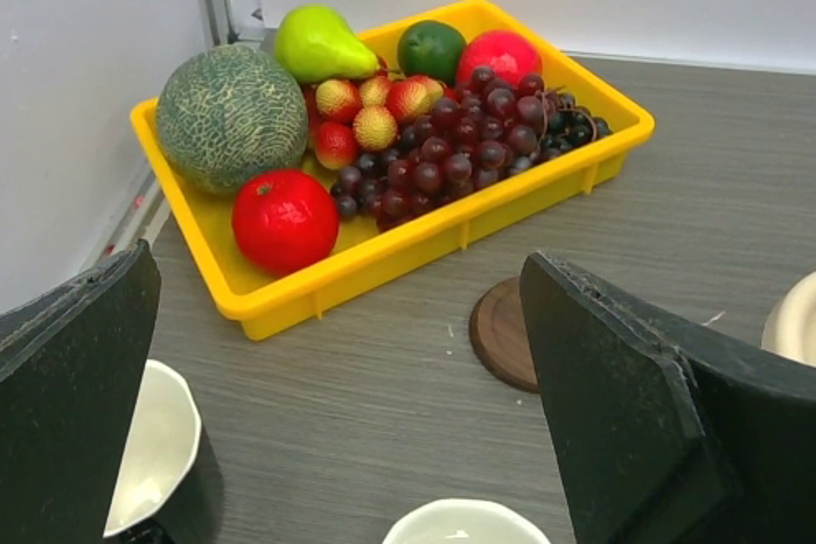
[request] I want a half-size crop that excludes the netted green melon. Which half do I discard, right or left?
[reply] left
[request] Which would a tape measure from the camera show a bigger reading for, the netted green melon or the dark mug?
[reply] the netted green melon
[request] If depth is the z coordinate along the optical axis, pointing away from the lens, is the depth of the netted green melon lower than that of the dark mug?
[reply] no
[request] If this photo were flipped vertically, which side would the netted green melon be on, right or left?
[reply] left
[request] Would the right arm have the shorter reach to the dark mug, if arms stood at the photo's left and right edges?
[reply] no
